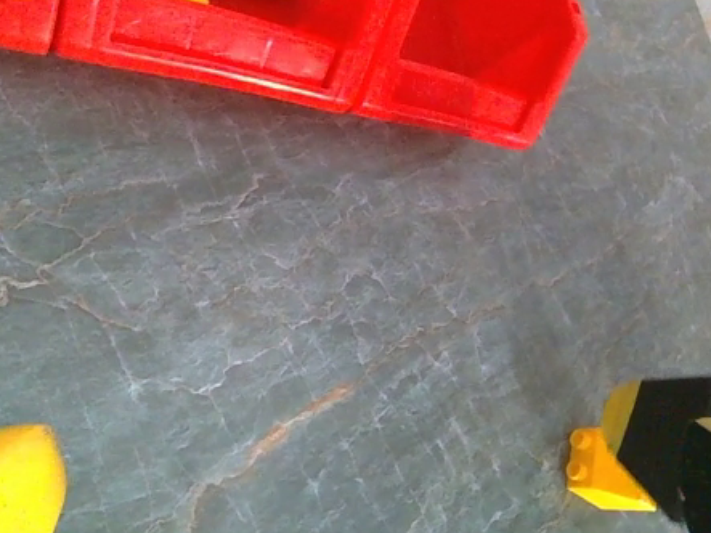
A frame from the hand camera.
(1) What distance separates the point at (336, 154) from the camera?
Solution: 29.9 cm.
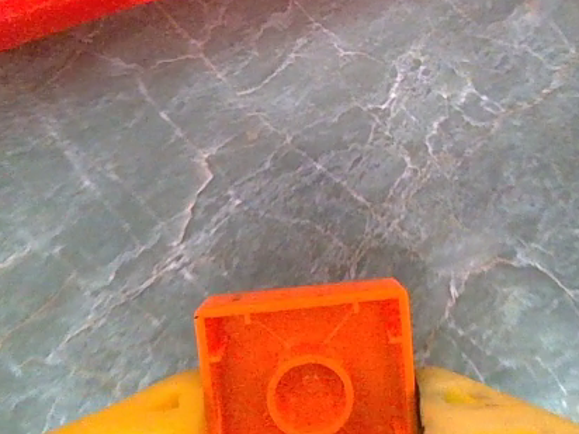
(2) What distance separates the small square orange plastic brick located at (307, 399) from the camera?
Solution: 8.4 cm.
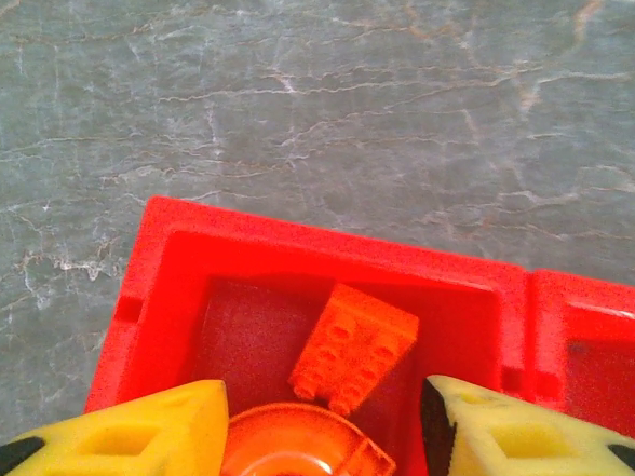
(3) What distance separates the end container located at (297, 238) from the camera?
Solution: 12.9 cm.
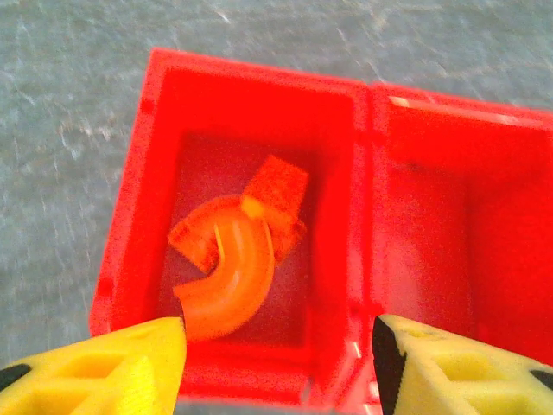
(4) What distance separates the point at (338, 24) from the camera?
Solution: 29.5 cm.
